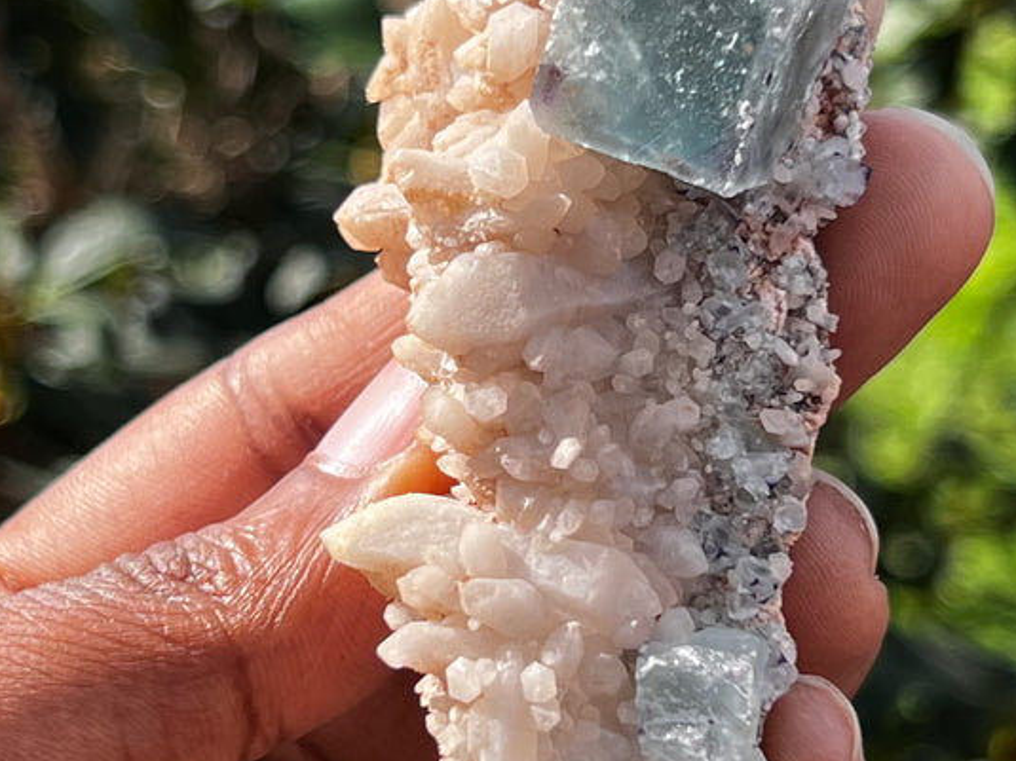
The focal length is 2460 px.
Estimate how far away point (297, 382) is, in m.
0.235
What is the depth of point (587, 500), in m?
0.188
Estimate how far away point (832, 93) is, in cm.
19.4
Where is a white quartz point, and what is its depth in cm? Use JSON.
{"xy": [517, 298], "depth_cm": 18.4}
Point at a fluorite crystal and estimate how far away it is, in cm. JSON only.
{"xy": [610, 346], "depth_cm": 18.9}
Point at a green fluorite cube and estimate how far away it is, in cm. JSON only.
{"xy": [688, 40], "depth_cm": 18.2}
